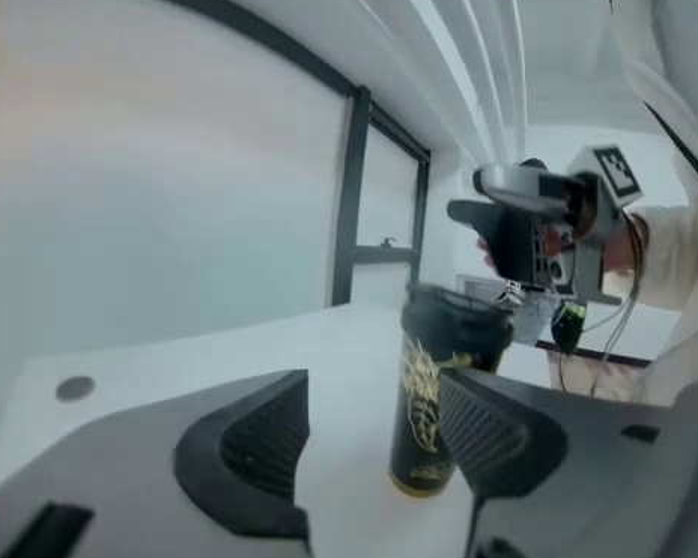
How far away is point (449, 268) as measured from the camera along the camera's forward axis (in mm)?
1811

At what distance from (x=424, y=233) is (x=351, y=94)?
1.246 metres

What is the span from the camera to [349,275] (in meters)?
1.232

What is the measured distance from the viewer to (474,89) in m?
1.031

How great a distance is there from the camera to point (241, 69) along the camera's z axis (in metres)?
0.619

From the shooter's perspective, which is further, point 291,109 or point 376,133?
point 376,133

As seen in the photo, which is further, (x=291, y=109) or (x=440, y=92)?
(x=440, y=92)

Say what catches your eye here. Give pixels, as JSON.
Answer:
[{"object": "black travel cup", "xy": [424, 399]}]

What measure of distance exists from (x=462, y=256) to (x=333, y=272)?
5.677ft

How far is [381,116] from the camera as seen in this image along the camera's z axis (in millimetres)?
1177

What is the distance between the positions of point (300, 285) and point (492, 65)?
1.772 m

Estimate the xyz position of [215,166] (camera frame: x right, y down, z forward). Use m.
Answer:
(-0.473, -0.382, 0.685)

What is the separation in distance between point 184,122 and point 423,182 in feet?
5.609

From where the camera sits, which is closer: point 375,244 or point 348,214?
point 348,214

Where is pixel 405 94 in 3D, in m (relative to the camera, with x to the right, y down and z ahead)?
(0.296, -1.030, 1.001)

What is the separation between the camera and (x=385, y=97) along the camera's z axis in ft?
3.484

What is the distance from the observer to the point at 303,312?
3.706ft

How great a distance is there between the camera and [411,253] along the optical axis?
180.0 cm
